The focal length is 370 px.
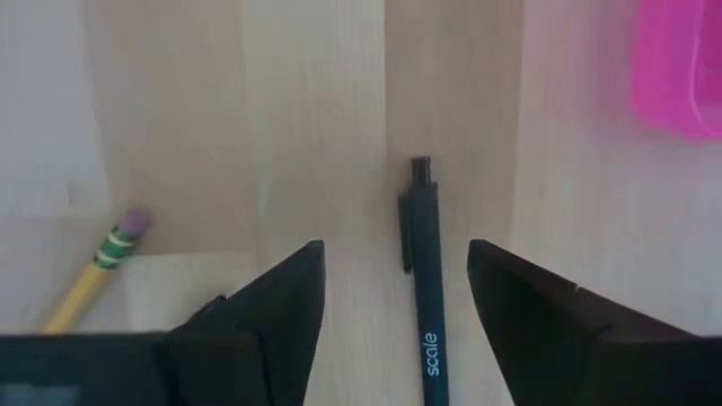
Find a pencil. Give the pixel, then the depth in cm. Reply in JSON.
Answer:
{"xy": [96, 271], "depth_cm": 11.9}

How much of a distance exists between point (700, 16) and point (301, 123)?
13.8 cm

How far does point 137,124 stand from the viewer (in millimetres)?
117

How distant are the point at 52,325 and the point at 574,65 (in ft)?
0.67

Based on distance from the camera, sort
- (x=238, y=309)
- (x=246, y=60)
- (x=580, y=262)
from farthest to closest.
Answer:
(x=580, y=262) → (x=246, y=60) → (x=238, y=309)

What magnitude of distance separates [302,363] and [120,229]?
0.08 meters

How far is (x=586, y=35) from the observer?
0.13 meters

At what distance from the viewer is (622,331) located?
0.192ft

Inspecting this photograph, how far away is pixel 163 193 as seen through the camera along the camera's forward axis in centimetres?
12.1

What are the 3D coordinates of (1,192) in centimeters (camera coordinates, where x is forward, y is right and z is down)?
(11.5, -11.5, -0.3)

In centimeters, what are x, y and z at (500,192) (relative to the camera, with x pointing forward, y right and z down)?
(13.5, 5.2, -0.4)

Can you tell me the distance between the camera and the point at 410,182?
0.13 metres

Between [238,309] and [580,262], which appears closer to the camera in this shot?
[238,309]

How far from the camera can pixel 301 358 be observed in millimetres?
88

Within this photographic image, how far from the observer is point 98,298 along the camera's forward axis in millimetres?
123

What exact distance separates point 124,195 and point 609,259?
182 millimetres

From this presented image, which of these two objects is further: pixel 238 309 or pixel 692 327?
pixel 692 327

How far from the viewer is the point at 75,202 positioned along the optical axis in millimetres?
118

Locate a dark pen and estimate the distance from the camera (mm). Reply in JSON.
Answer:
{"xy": [425, 283], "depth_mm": 137}
